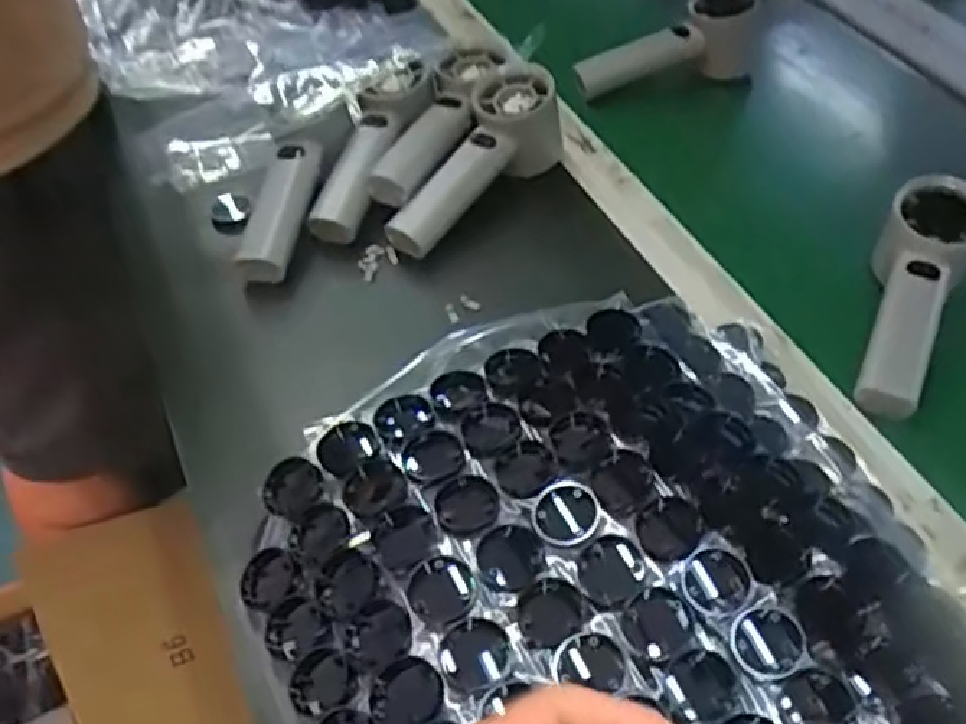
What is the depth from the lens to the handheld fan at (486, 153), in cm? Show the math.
Edges: (384, 225), (557, 105)
Actual span parallel to the image plane ≈ 14.6 cm
Span in pixels = √((557 − 384)² + (225 − 105)²) = 211 px
Focal length ≈ 880 px
Depth = focal length × actual span / span in pixels = 880 × 14.6 / 211 = 60.9 cm
